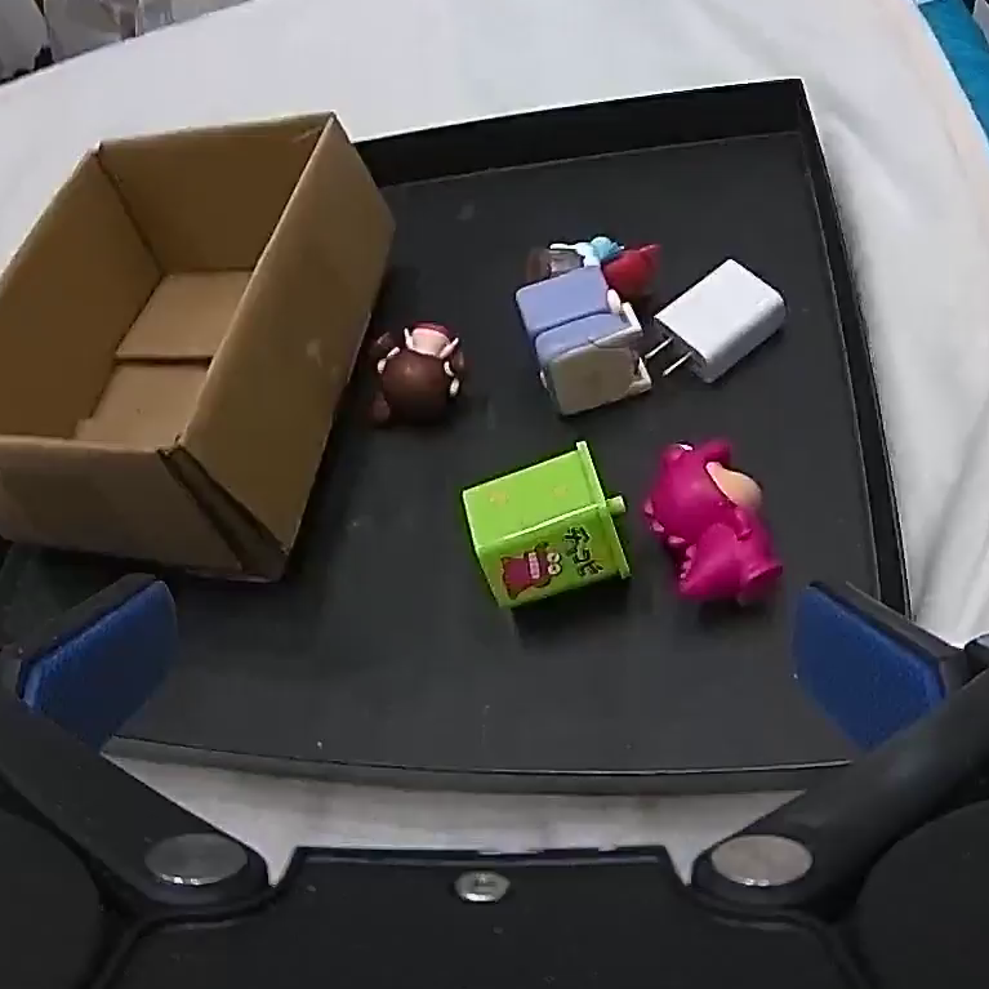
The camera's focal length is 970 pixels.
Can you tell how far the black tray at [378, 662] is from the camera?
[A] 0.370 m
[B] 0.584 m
[A]
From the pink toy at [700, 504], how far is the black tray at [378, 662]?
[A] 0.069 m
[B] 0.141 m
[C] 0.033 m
[B]
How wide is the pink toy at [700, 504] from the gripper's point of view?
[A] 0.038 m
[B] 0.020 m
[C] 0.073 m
[A]
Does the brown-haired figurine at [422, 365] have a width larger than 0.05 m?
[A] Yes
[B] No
[B]
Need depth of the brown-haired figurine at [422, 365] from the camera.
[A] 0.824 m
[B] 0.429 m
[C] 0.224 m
[B]
